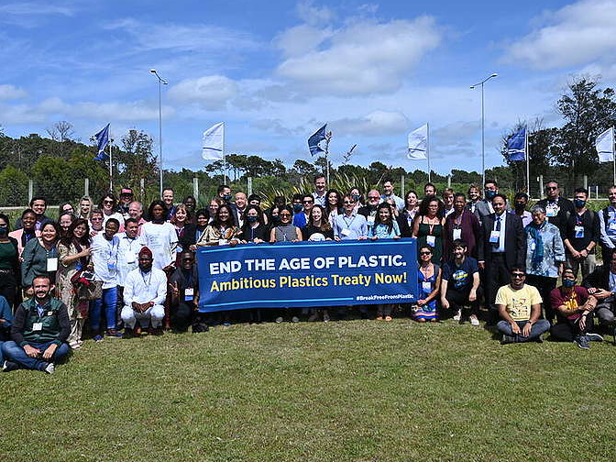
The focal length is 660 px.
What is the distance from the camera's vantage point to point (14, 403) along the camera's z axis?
5860 millimetres

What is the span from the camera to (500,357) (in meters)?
7.06

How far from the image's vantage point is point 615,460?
14.3 feet

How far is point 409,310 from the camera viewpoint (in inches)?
384

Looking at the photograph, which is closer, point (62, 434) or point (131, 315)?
point (62, 434)

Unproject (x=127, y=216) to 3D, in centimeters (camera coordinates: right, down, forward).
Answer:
(-240, -19, 895)

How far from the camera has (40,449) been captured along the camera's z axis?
4823 millimetres

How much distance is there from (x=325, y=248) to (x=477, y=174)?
42.6 m

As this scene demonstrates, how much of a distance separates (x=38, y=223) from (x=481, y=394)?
604 centimetres

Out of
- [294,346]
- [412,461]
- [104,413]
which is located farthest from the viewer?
[294,346]

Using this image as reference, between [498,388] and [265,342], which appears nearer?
[498,388]

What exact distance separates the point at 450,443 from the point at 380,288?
457 cm

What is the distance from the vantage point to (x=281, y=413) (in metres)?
5.46

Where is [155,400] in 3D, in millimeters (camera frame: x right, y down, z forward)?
(-1328, 1475, 5887)

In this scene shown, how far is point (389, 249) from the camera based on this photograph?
30.4 ft

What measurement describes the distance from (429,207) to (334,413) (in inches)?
180

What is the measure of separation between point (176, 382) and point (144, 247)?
8.33 feet

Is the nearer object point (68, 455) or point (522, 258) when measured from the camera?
point (68, 455)

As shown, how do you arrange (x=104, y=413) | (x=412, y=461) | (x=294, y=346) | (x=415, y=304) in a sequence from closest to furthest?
(x=412, y=461)
(x=104, y=413)
(x=294, y=346)
(x=415, y=304)

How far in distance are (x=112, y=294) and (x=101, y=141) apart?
13432 mm

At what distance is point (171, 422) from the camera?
17.4 ft

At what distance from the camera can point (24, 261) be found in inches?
313

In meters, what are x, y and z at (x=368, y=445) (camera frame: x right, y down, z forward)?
(0.43, 1.53, 4.77)
